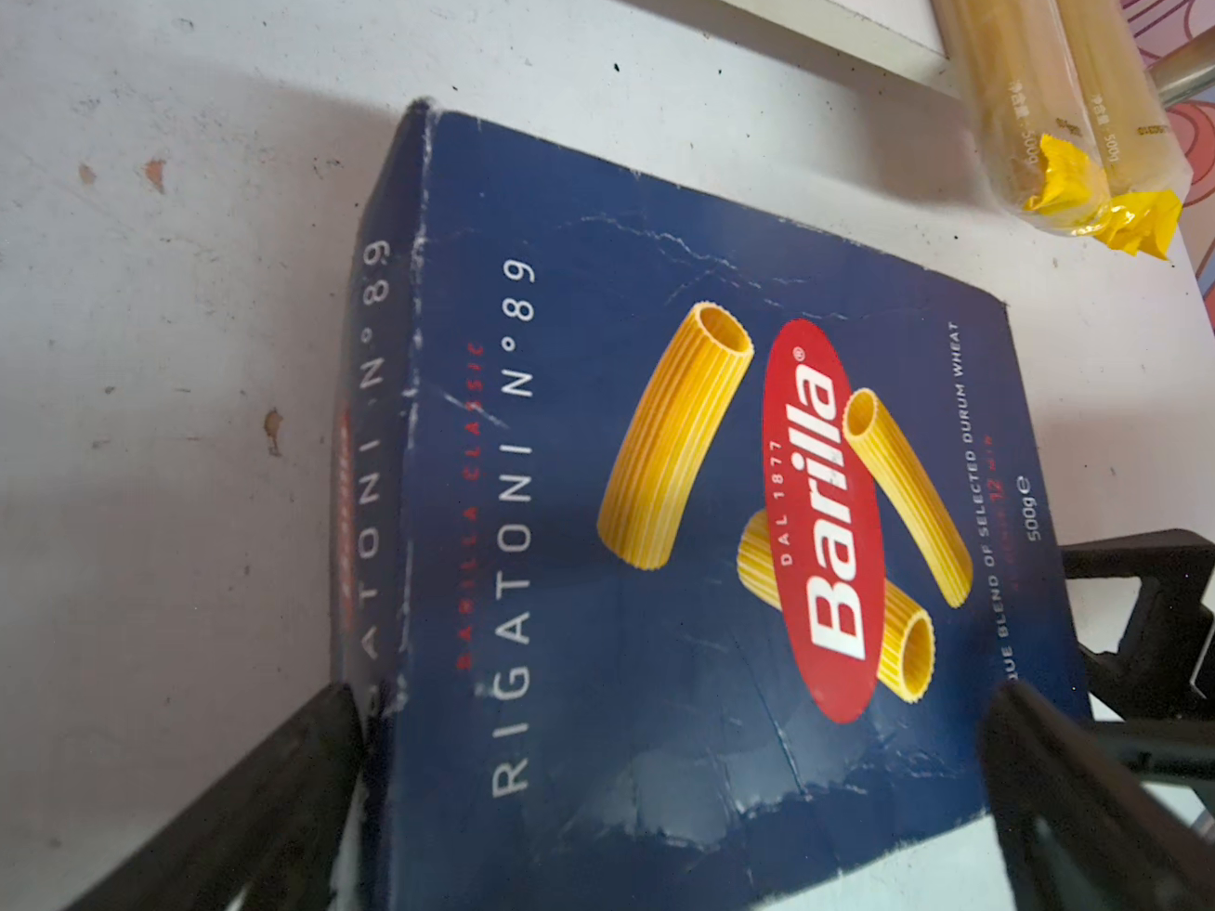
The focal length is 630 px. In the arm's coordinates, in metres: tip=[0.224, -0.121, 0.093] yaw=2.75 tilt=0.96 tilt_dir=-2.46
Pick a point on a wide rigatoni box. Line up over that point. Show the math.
Wide rigatoni box: at (701, 575)
Going straight down, the gripper lands at: (607, 715)
Gap right in the picture ~ 0.021 m
Gap up in the picture ~ 0.022 m
Picture right, in the arm's axes = (cos(yaw), sin(yaw)) = (cos(2.75), sin(2.75)) = (-0.924, 0.382)
Picture up, in the arm's axes = (-sin(yaw), cos(yaw)) = (-0.382, -0.924)
Move = gap right * picture right + gap up * picture up = 0.021 * (-0.924, 0.382) + 0.022 * (-0.382, -0.924) = (-0.028, -0.012) m
New position = tip + move = (0.224, -0.121) + (-0.028, -0.012) = (0.196, -0.133) m
Length of the move = sqrt((-0.028)**2 + (-0.012)**2) = 0.030 m
Lined up before moving (within 0.02 m)? 0.030 >= 0.02, so no
